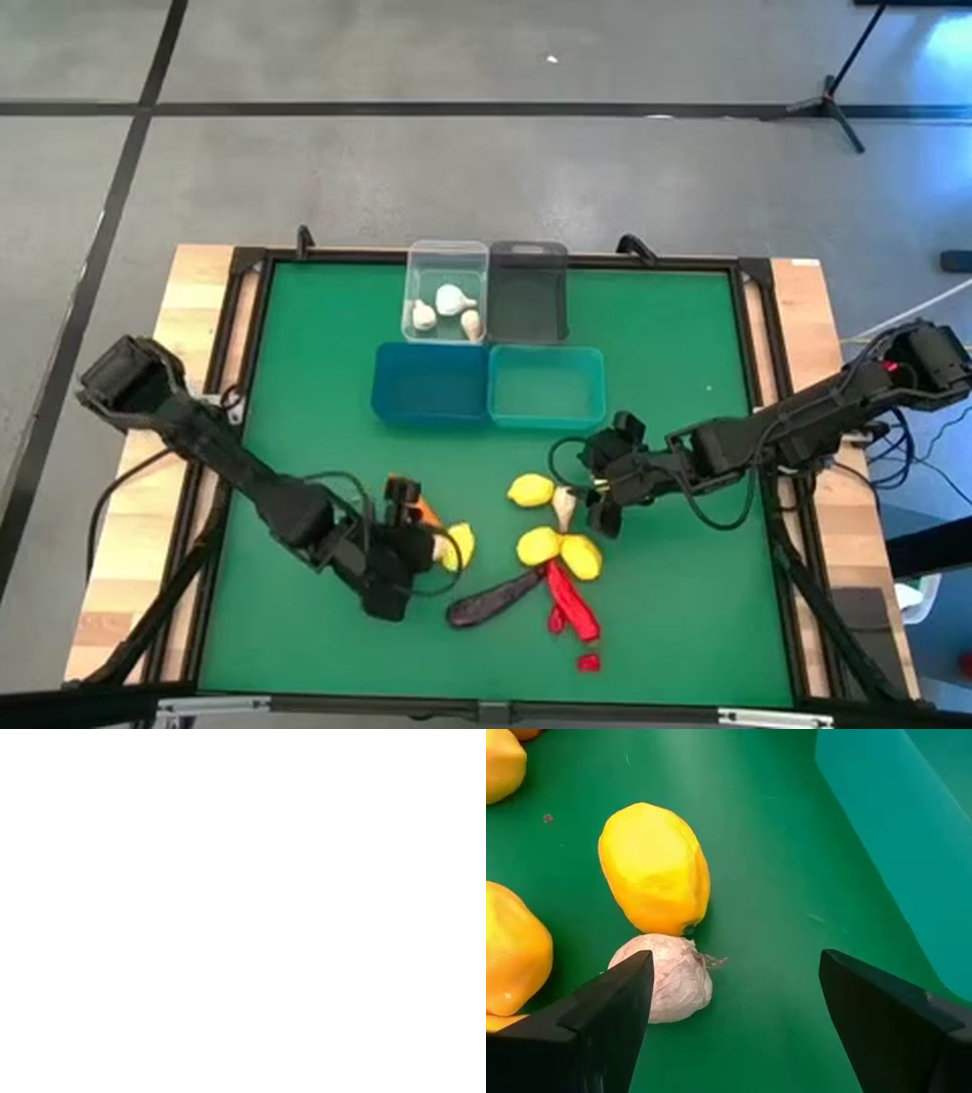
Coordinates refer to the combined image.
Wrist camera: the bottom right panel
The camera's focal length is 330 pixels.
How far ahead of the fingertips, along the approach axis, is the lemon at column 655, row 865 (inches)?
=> 2.0 inches
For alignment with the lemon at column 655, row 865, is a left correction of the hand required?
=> yes
